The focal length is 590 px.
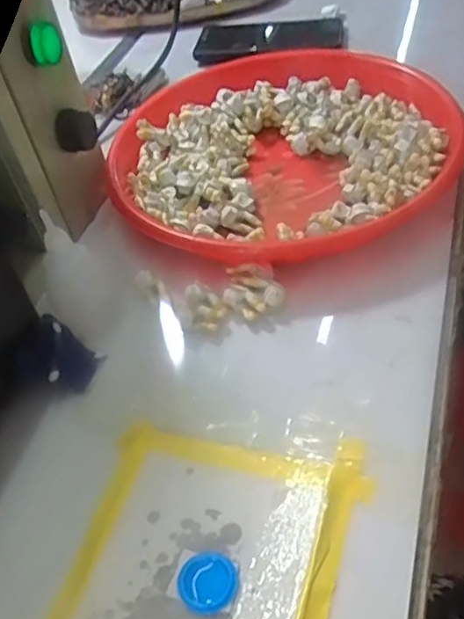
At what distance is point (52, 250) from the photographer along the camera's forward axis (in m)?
0.382

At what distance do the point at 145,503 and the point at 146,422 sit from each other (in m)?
0.053

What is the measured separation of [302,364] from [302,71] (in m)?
0.351

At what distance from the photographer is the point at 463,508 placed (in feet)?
3.166

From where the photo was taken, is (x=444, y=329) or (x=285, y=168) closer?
(x=444, y=329)

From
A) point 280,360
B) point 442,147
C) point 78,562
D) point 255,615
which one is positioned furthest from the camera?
point 442,147

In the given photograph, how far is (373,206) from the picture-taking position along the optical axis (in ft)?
1.428

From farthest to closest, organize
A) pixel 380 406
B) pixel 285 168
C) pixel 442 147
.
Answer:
1. pixel 285 168
2. pixel 442 147
3. pixel 380 406

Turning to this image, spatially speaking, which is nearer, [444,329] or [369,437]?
[369,437]

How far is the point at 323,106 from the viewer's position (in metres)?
0.560

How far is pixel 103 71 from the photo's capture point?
70.7 centimetres

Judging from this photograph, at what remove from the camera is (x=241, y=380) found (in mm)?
381

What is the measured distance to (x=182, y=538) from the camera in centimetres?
31.0

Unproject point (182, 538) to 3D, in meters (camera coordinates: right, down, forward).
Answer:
(-0.026, 0.122, 0.310)

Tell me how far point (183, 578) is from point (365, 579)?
0.090 m

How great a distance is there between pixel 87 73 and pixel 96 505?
0.544 m

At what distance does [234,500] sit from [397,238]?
0.227m

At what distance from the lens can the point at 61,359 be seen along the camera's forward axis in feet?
1.287

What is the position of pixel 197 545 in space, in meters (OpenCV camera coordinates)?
(-0.018, 0.124, 0.306)

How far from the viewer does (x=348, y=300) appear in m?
0.414

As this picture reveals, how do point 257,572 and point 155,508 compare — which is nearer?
point 257,572

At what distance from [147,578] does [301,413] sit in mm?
129

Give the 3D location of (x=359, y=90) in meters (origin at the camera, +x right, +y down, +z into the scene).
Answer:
(0.122, -0.208, 0.577)
